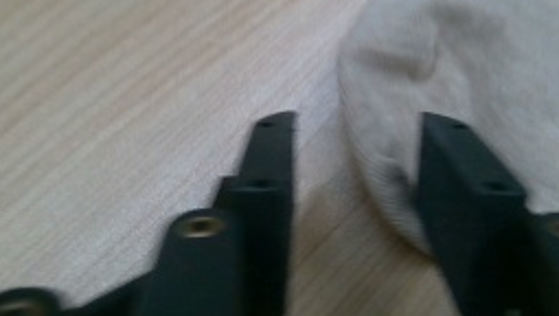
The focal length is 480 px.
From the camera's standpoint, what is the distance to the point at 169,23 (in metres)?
0.140

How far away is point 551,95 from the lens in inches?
4.39

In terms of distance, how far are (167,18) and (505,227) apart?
0.110m

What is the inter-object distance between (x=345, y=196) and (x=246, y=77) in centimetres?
4.3

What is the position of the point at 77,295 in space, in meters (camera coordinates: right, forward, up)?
(-0.047, 0.116, -0.032)

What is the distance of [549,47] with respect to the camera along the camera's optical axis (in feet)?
0.389

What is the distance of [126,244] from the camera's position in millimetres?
119

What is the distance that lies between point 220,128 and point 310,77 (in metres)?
0.027

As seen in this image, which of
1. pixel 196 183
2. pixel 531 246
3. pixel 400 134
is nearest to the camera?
pixel 531 246

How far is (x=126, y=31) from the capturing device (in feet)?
0.461

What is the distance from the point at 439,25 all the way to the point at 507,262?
0.231ft

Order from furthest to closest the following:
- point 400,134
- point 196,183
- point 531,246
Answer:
1. point 196,183
2. point 400,134
3. point 531,246

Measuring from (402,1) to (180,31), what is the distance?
0.210 ft

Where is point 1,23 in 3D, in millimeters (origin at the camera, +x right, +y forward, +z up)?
(-84, 148, 41)

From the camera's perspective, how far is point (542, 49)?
0.388 ft

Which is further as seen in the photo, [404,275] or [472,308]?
[404,275]

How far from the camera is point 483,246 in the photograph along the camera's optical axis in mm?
70

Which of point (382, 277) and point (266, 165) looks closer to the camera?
point (266, 165)

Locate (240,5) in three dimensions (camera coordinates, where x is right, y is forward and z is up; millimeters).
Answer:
(-11, 138, 45)

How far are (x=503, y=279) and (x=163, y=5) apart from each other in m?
0.118

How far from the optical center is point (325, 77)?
0.416ft

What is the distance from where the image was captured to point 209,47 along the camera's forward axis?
0.135 metres

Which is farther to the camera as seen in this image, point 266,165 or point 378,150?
point 378,150
